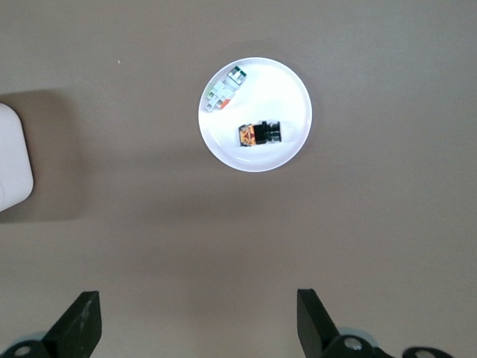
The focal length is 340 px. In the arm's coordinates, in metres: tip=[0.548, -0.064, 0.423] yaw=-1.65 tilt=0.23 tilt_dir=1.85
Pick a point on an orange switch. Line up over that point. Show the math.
Orange switch: at (258, 133)
Where the gripper would land: (264, 161)
Offset right in the picture ≈ -0.007 m
Offset up in the picture ≈ 0.050 m
Picture right, in the arm's axes = (cos(yaw), sin(yaw)) = (cos(-1.65), sin(-1.65)) = (-0.079, -0.997)
Picture up, in the arm's axes = (-sin(yaw), cos(yaw)) = (0.997, -0.079)
Move = offset right × picture right + offset up × picture up = -0.007 × (-0.079, -0.997) + 0.050 × (0.997, -0.079) = (0.050, 0.003) m
New position = tip + move = (0.548, -0.064) + (0.050, 0.003) = (0.598, -0.061) m
Length of the move = √(0.050² + 0.003²) = 0.050 m
Lined up before the move (within 0.02 m)? 0.050 ≥ 0.02, so no
